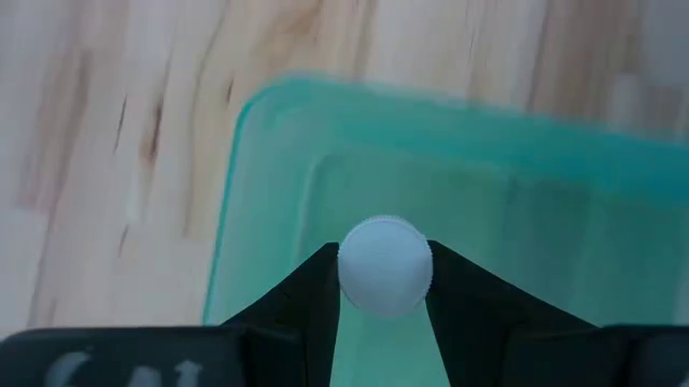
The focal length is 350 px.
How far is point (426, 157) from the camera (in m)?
0.160
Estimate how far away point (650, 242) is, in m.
0.147
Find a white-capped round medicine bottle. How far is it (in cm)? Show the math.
Location: (384, 266)
Opposite edges: (384, 215), (384, 317)
Apparent size = 317 - 215 = 102 px
True size: about 2.6 cm
Depth = focal length * true size / apparent size = 350 * 2.6 / 102 = 8.9 cm
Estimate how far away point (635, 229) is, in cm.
14.8
